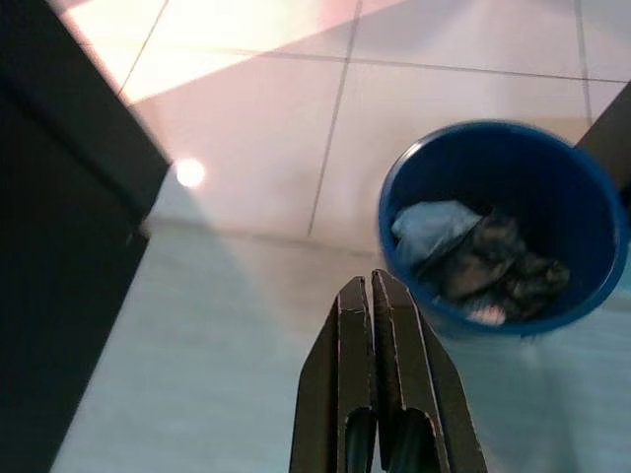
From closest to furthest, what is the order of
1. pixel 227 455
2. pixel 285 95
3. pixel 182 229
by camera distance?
pixel 227 455 → pixel 182 229 → pixel 285 95

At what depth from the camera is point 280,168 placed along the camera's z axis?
0.883 metres

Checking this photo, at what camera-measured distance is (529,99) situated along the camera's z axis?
91.5 cm

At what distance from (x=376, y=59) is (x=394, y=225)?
579 mm

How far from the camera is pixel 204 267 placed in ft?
2.608

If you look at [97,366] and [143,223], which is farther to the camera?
[143,223]

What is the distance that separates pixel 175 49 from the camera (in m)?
1.065

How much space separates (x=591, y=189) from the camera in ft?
1.673

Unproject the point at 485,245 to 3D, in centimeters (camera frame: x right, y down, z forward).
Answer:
(23.8, 1.5, 58.1)

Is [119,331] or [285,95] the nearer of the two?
[119,331]

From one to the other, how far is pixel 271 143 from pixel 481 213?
0.485 m

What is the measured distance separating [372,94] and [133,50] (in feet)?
2.150

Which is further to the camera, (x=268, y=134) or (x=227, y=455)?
(x=268, y=134)

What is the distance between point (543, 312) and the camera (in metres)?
0.554

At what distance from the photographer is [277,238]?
0.815 meters

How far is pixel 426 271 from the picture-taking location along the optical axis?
61.5cm

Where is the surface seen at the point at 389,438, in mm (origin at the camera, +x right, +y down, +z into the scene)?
(12, 35, 70)

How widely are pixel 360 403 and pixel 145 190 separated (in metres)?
0.834

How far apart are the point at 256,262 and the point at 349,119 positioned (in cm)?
39.5

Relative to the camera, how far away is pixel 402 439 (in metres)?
0.069

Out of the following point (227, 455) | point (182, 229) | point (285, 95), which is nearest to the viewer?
point (227, 455)

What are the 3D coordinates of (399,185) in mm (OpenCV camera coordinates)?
(107, -67, 545)

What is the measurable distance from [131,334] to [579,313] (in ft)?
2.308
